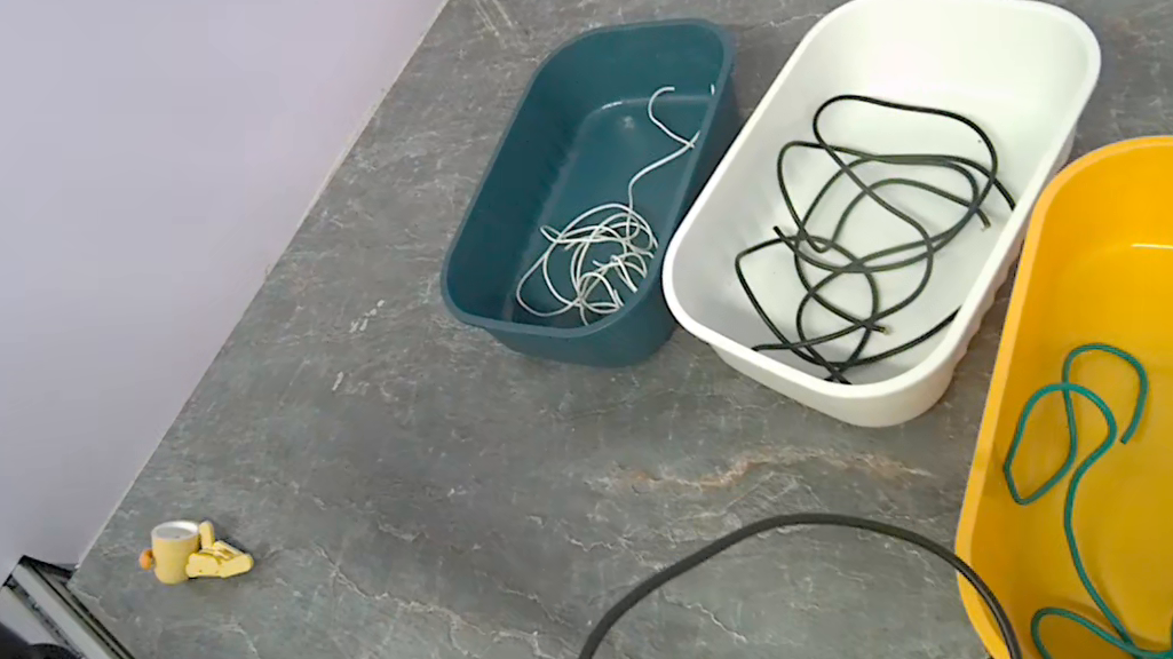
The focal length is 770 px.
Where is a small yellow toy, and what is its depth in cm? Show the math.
Location: (189, 550)
Edges: (141, 557), (230, 545)
Apparent span = √((230 - 141)² + (557 - 545)²) = 90 px
True span ≈ 6.4 cm
Depth = focal length × true span / apparent span = 770 × 6.4 / 90 = 54.8 cm
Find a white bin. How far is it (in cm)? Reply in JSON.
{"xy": [998, 60], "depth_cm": 45.6}
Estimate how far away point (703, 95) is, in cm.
58.1
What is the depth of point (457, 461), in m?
0.523
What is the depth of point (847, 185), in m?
0.489
